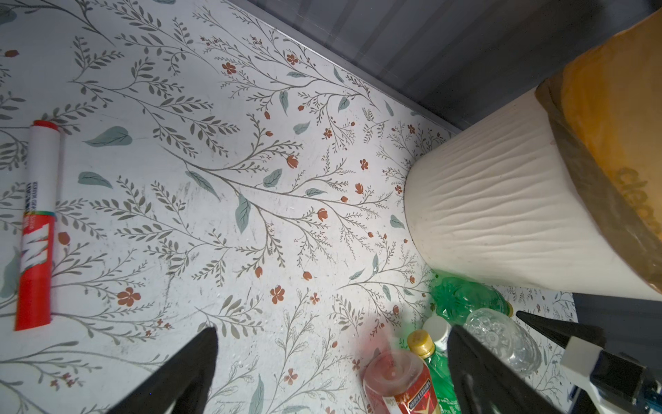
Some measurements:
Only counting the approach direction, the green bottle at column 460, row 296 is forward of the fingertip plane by 0.179 m.
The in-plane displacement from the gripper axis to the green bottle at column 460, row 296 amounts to 0.188 m to the right and 0.167 m down.
